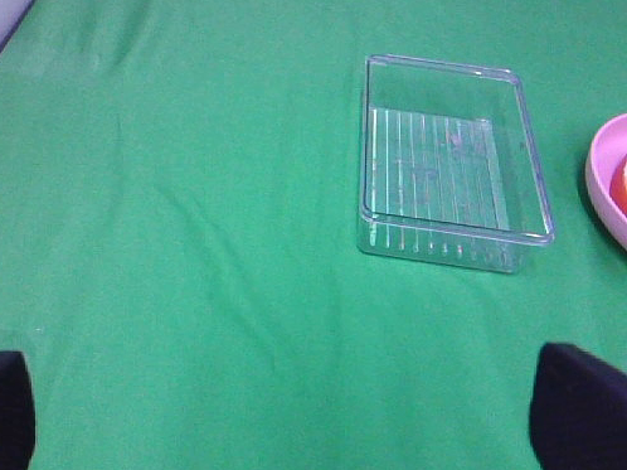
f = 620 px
* **the spot at pixel column 173, row 339 distance from lens (cm):** 39.6
* **distance camera to the spot at pixel column 224, row 405 (cm):** 37.5
* **range to the spot at pixel column 91, row 469 (cm):** 34.1
* **Distance (the spot at pixel column 91, row 469, the spot at pixel column 576, row 194) (cm):** 42.4
* **3D distance between the spot at pixel column 173, row 339 and the spot at pixel column 185, row 223 (cm):** 9.6
